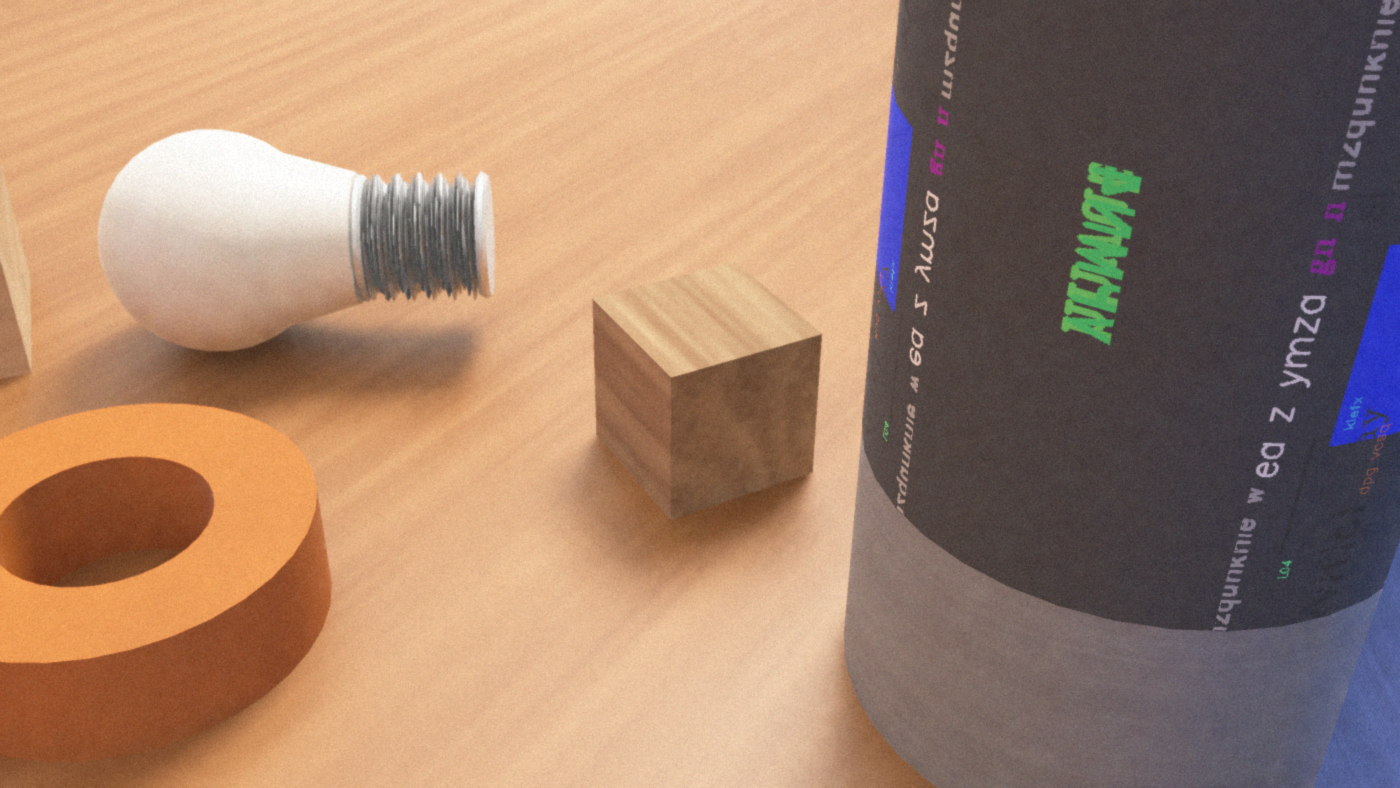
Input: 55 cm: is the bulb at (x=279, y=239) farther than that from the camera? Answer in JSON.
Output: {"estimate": false}
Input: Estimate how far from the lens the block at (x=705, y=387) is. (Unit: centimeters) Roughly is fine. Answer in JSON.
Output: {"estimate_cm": 25}
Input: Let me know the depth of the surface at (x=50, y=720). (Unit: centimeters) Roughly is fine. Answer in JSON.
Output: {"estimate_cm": 21}
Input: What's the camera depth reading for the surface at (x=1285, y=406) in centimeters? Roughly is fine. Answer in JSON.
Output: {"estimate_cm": 16}
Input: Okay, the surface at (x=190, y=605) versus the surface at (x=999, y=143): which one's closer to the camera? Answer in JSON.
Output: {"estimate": "surface at (x=999, y=143)"}
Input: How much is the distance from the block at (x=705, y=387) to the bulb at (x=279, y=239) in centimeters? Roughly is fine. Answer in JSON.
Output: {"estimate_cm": 9}
